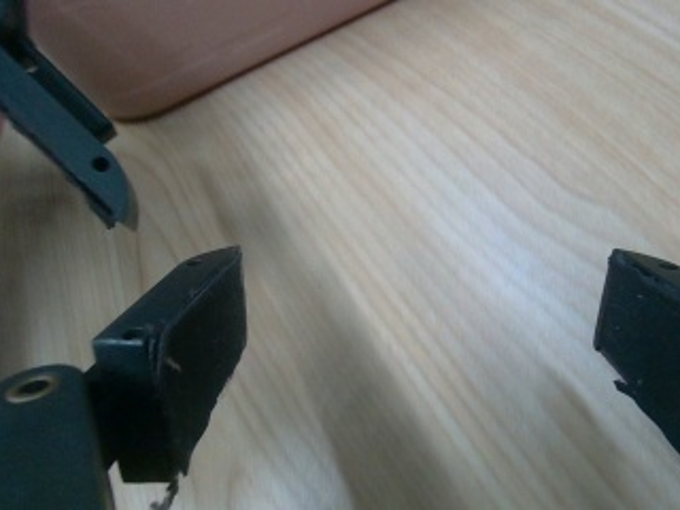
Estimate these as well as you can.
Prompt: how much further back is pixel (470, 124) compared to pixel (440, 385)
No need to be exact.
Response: roughly 5 centimeters

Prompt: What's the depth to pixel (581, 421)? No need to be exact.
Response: roughly 11 centimeters

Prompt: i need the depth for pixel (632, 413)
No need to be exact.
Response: roughly 11 centimeters

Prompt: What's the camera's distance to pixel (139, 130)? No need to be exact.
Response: roughly 21 centimeters

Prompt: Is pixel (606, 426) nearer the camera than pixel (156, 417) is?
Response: no

